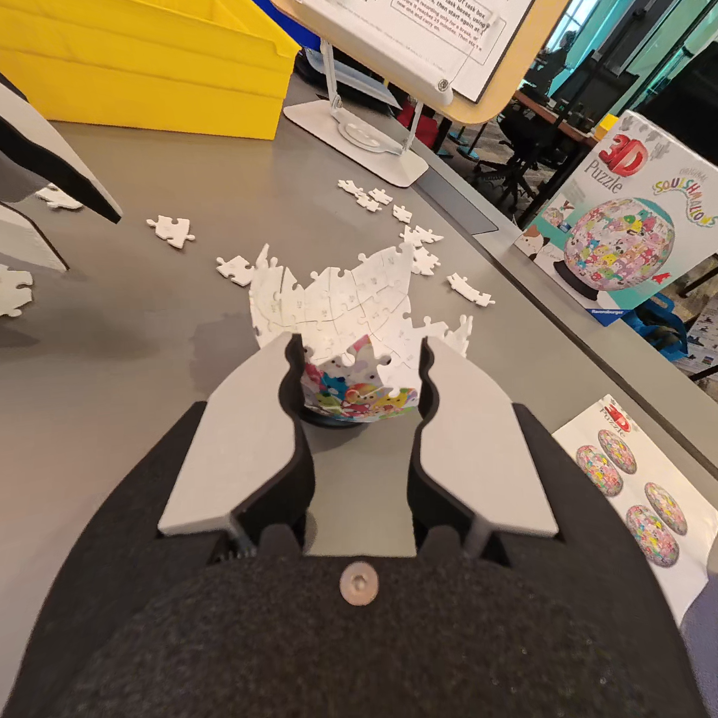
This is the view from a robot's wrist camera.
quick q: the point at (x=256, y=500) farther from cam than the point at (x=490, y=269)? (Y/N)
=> N
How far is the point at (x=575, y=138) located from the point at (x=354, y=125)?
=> They're about 1.921 m apart.
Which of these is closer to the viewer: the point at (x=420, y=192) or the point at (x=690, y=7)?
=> The point at (x=420, y=192) is closer.
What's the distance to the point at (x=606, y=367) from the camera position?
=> About 0.401 m.
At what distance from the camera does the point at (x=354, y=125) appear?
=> 0.544 m or so.
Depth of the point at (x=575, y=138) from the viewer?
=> I'd estimate 1.774 m.
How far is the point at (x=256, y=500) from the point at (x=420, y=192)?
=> Looks like 0.550 m.
